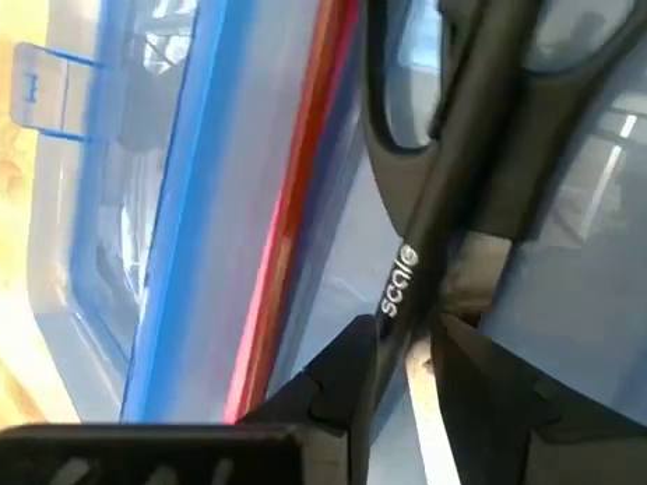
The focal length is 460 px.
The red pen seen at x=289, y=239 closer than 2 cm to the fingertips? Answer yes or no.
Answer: No
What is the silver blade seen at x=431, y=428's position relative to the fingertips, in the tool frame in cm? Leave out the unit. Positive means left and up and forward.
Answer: -0.8, -2.6, -0.3
